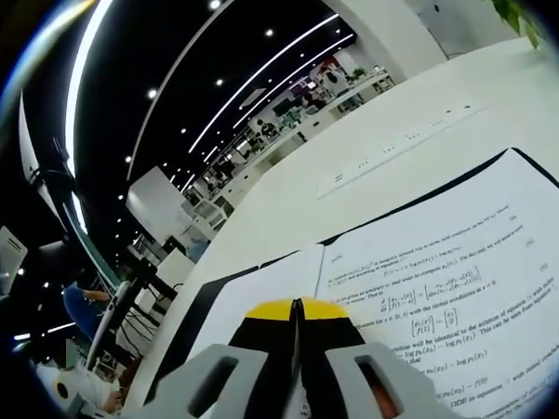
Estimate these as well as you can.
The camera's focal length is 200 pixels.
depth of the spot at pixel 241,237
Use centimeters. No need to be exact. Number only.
41
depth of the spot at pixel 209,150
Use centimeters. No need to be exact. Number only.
549
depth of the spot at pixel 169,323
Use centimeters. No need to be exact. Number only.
33
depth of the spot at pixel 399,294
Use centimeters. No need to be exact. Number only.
8
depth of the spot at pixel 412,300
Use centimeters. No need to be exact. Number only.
8
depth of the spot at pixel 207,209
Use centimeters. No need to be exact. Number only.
312
